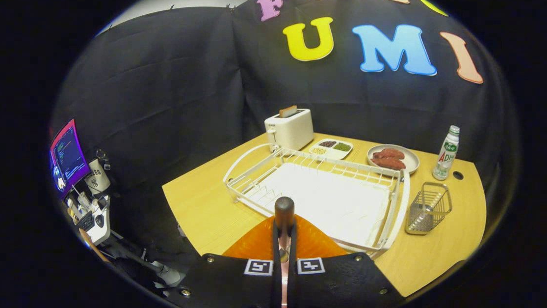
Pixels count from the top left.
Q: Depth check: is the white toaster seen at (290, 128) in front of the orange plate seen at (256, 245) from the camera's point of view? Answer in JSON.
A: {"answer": false}
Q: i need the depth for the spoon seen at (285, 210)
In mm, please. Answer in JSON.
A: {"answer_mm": 101}
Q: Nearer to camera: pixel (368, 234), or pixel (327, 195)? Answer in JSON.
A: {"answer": "pixel (368, 234)"}
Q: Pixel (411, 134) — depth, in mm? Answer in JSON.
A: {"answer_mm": 506}
